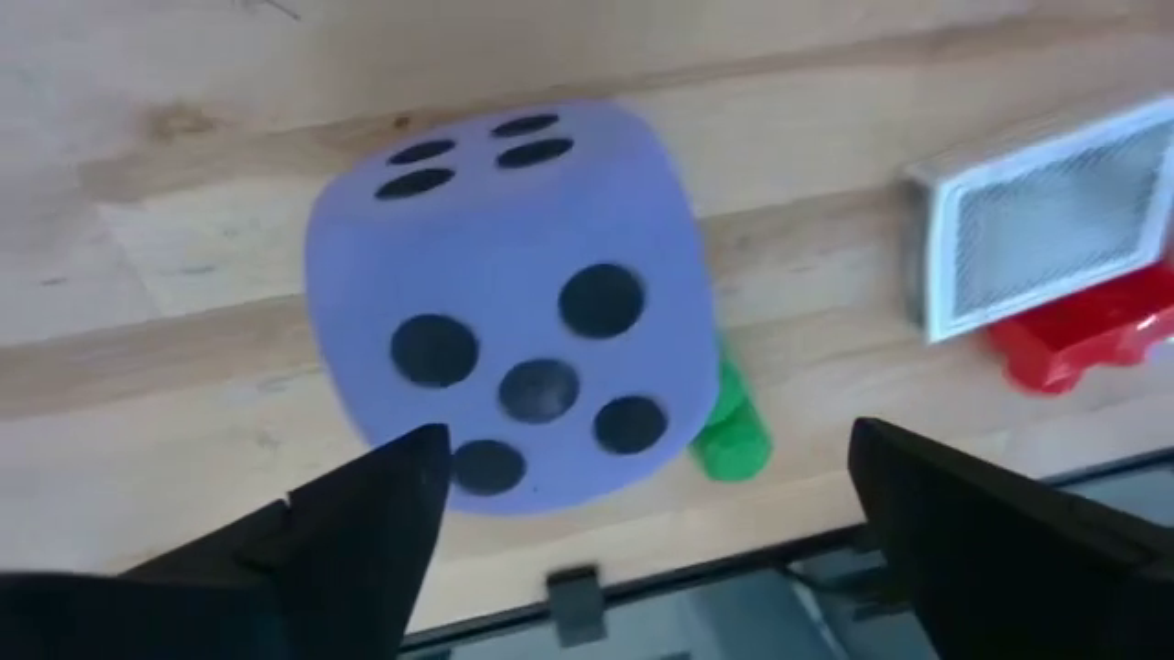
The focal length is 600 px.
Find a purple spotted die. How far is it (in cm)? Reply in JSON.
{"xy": [523, 303], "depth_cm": 10.9}
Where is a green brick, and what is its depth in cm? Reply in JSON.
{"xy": [734, 437], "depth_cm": 20.5}
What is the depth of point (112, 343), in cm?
17.9
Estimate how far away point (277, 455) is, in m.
0.212
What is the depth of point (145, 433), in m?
0.198
